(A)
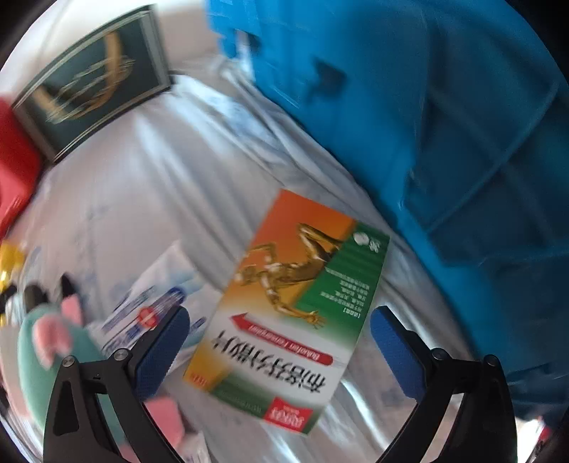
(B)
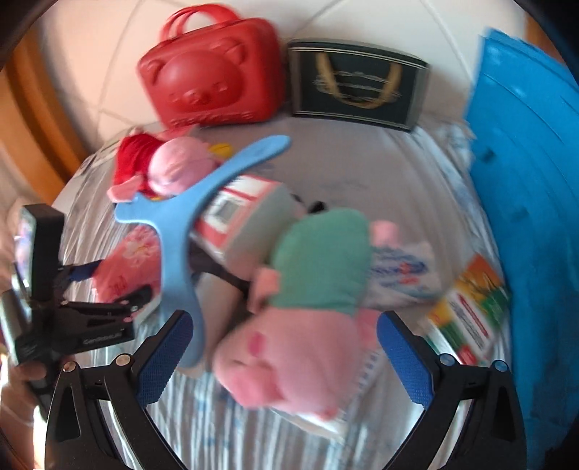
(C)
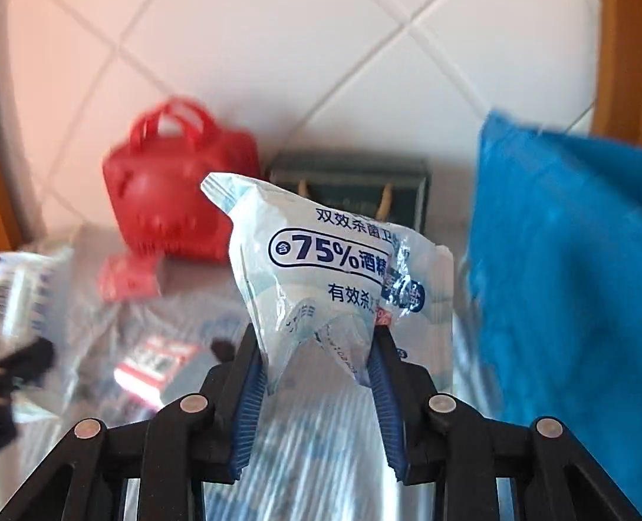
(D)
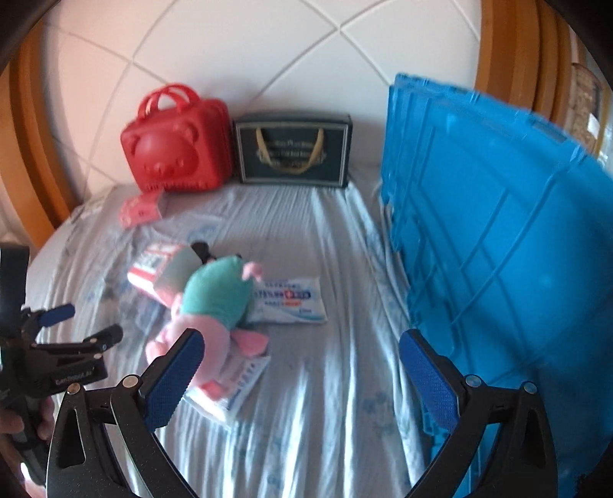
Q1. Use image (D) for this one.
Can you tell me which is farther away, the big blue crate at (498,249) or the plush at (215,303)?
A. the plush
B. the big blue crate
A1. A

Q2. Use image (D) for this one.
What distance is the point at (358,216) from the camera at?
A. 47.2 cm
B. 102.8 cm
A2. A

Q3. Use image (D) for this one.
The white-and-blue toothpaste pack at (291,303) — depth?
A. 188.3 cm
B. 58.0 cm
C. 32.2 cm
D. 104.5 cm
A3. C

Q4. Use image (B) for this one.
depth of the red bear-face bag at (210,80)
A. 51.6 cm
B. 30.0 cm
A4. B

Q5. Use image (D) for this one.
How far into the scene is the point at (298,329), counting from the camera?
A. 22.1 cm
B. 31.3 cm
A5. B

